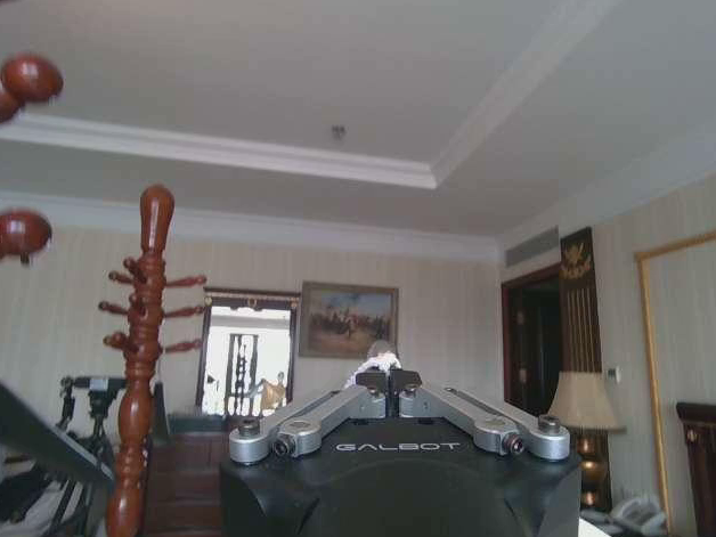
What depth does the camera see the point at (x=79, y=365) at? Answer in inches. 126.4 in
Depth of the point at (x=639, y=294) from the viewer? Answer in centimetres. 250.7 cm
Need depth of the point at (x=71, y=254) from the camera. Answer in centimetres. 335.5 cm
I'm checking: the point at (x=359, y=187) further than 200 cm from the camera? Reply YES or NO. YES
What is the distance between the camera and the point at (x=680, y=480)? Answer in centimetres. 215.8 cm
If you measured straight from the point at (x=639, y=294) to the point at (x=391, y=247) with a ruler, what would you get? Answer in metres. 1.925 m
